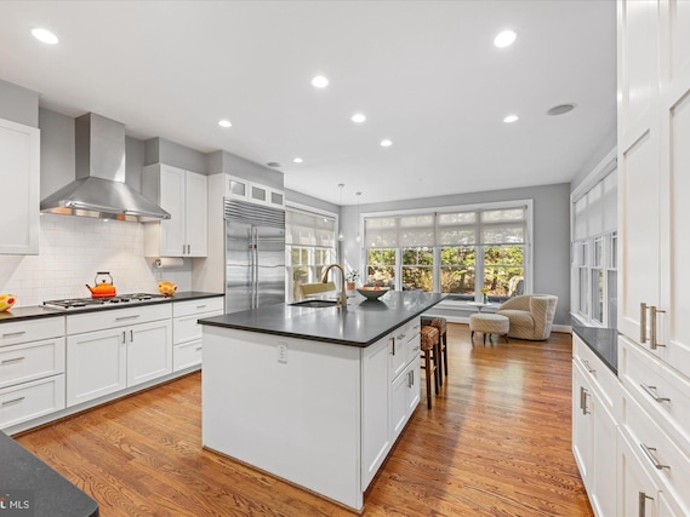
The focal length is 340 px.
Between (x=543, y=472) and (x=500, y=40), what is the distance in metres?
2.79

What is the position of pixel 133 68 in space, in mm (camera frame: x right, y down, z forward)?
(-1621, -1461, 2554)

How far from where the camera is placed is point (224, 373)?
86.5 inches

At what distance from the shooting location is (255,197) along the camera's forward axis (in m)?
4.93

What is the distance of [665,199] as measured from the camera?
100 cm

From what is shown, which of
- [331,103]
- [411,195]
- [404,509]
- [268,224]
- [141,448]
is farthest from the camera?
[411,195]

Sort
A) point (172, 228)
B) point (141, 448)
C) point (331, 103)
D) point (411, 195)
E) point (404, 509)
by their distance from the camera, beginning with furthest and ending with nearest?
1. point (411, 195)
2. point (172, 228)
3. point (331, 103)
4. point (141, 448)
5. point (404, 509)

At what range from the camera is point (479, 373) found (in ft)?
13.1

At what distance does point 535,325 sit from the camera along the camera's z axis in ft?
18.2

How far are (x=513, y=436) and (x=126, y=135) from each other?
4923mm

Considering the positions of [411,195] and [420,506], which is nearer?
[420,506]

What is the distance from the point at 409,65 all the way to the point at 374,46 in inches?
14.5

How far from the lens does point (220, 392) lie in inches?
87.5

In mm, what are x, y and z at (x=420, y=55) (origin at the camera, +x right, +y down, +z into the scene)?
(529, -1443, 2400)

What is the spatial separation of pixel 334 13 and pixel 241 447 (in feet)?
8.97

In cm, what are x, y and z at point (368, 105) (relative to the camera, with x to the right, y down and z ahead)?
(21, -144, 318)

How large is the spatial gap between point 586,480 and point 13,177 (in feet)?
15.0

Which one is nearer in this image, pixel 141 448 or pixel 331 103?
pixel 141 448

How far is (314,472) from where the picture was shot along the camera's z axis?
1893 millimetres

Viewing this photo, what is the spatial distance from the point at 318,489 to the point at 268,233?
377 cm

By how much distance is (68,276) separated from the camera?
11.1 ft

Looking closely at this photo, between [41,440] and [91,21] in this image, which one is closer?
[91,21]

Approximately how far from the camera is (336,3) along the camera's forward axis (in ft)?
6.28
